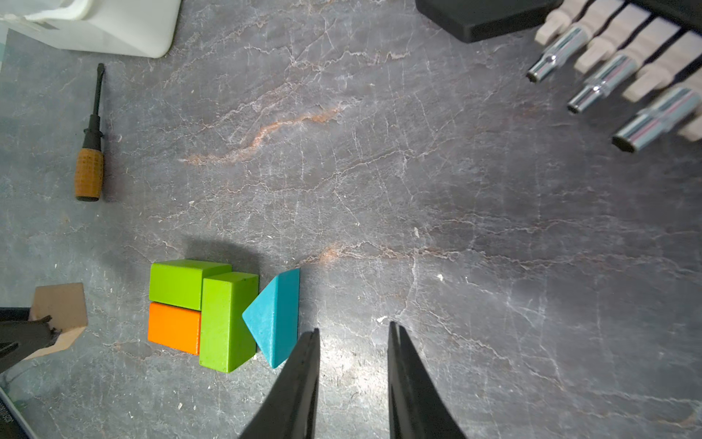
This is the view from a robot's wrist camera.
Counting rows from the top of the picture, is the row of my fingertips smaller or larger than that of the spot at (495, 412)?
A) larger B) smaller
B
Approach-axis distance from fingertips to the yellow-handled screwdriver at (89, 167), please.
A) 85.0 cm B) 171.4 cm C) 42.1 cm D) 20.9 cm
D
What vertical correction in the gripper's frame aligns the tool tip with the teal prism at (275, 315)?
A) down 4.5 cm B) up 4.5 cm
A
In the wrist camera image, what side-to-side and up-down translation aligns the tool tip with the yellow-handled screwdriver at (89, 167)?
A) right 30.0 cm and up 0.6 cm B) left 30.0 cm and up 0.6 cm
B
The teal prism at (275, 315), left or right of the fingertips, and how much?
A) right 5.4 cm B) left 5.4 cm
B
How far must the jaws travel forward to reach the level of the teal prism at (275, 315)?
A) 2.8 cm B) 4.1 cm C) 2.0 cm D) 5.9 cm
D
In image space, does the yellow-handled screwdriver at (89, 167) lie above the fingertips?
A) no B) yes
B
